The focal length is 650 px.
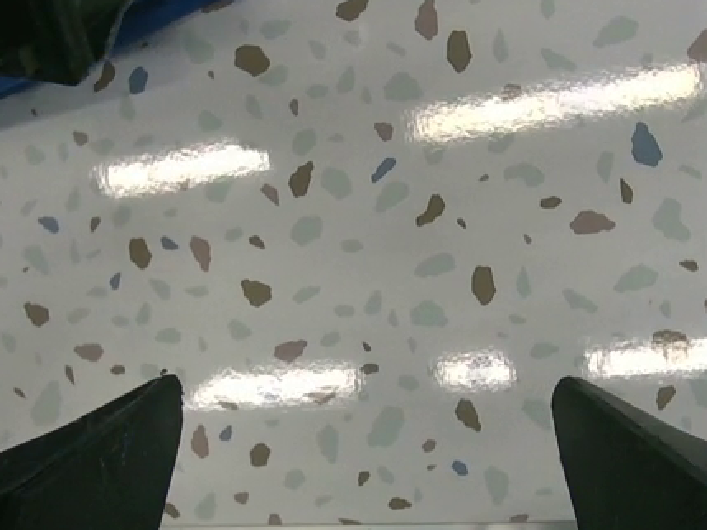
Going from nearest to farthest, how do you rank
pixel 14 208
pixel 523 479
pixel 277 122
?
1. pixel 523 479
2. pixel 277 122
3. pixel 14 208

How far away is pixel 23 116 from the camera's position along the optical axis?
0.403 m

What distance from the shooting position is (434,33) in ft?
1.096

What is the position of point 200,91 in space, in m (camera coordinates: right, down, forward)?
(-0.085, -0.096, 0.370)

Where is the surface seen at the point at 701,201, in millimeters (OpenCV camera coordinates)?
(166, -30, 305)

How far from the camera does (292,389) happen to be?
36.7 centimetres

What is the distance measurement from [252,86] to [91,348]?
0.188 meters

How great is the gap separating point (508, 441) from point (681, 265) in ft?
0.406

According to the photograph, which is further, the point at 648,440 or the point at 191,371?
the point at 191,371

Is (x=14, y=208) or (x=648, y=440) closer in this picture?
(x=648, y=440)

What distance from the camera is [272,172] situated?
0.362m

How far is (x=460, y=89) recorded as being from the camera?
1.090 feet

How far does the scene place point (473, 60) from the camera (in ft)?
1.081

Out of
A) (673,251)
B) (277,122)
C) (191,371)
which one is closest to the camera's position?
(673,251)

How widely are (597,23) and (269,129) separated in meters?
0.174

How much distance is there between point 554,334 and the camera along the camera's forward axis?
12.79 inches

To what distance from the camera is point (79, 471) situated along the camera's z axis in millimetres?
97

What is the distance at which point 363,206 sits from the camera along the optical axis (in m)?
0.348

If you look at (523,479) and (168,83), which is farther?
(168,83)

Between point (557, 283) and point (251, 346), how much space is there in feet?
0.566

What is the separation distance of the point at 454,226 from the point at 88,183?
0.722 ft

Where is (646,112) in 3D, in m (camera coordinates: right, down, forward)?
(0.140, -0.073, 0.309)

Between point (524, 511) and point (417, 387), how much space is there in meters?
0.088
